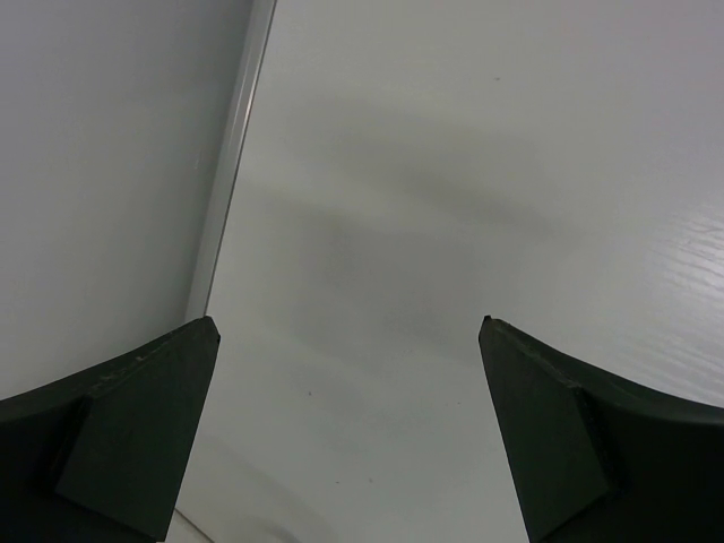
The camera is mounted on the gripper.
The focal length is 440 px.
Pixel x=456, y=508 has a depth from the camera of 27 cm.
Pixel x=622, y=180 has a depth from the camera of 21 cm.
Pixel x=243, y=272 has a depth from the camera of 33 cm.
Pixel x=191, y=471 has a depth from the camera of 38 cm.
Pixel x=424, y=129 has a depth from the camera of 25 cm.
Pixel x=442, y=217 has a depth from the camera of 25 cm.
